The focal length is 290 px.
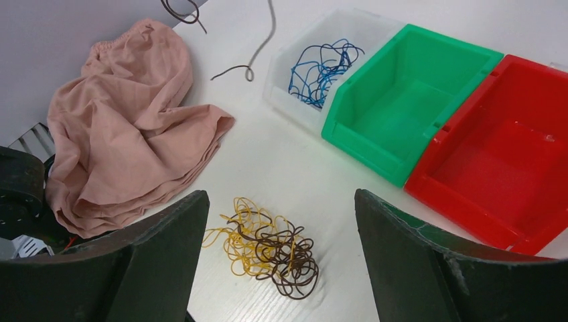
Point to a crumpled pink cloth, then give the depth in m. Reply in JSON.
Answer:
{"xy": [121, 141], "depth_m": 0.445}

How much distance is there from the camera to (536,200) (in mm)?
299

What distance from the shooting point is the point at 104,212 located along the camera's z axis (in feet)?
1.365

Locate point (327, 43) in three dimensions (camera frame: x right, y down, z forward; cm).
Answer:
(7.0, -18.4, 45.1)

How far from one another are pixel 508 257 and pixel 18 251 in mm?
598

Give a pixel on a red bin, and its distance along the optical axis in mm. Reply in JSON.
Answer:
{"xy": [510, 141], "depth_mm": 339}

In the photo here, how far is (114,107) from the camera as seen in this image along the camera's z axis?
1.617 feet

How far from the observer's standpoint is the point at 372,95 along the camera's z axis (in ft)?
1.291

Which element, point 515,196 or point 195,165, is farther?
point 195,165

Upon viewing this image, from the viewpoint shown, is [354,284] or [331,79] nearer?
[354,284]

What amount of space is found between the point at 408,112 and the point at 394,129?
35mm

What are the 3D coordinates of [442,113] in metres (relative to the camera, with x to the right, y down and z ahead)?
(0.164, -0.049, 0.295)

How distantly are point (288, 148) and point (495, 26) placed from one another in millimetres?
373

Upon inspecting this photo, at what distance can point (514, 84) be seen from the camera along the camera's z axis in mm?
318

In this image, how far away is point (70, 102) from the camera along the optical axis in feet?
1.609

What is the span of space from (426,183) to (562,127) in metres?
0.167

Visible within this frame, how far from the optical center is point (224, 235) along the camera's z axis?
1.212 ft

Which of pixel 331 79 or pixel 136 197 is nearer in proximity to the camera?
pixel 136 197

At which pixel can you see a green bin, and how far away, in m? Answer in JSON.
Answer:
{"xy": [409, 100], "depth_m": 0.403}

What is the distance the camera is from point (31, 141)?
58.1 centimetres

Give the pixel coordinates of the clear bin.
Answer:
(288, 100)
